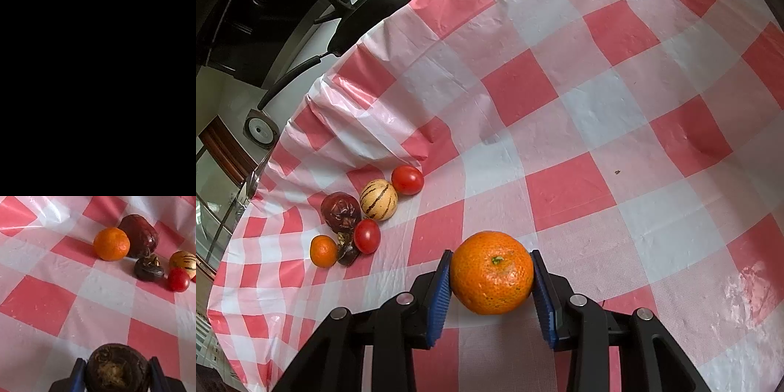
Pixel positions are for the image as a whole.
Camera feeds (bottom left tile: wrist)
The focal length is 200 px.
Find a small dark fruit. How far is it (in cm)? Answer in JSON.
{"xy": [148, 268], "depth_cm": 24.5}
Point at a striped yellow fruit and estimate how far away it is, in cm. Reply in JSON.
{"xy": [183, 260], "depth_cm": 27.5}
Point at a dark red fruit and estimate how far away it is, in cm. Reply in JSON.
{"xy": [139, 235], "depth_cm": 25.9}
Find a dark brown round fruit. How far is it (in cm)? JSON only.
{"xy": [117, 381], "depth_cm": 10.1}
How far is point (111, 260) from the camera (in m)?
0.25
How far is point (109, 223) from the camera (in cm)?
29.9
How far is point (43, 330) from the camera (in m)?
0.15
